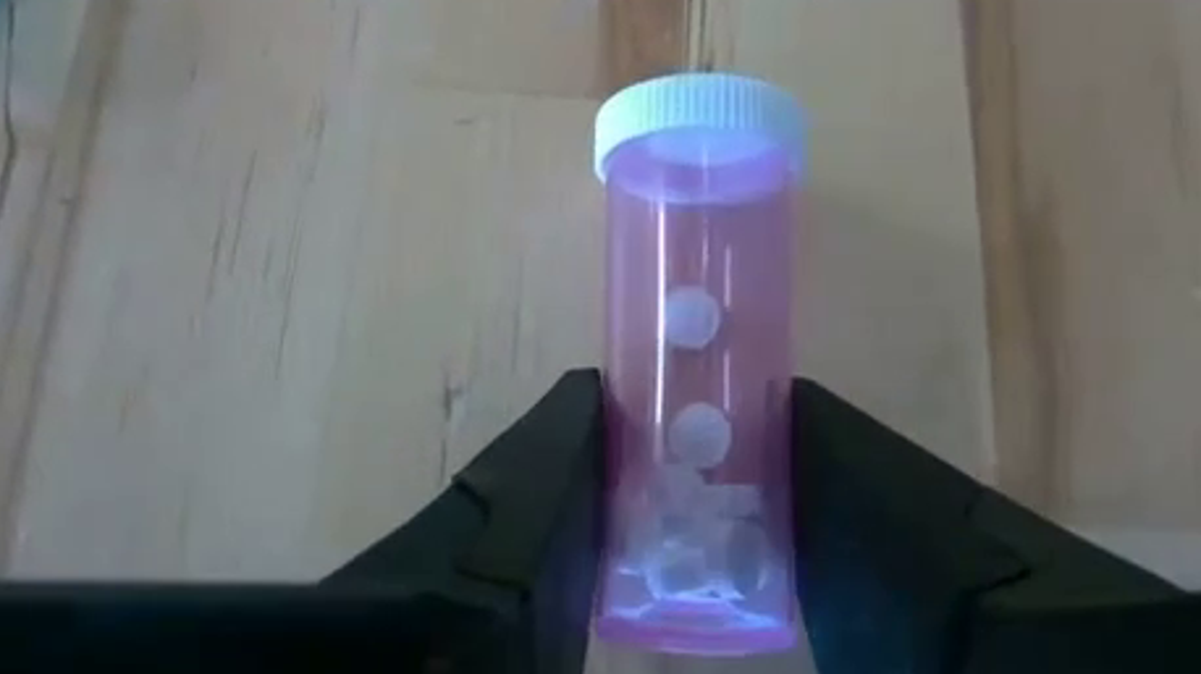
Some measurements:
What's the end-to-end length of the pink medicine bottle? Tell me briefly. -> Best guess, 2.5 in.
check: width of the pink medicine bottle < 2 in? -> yes
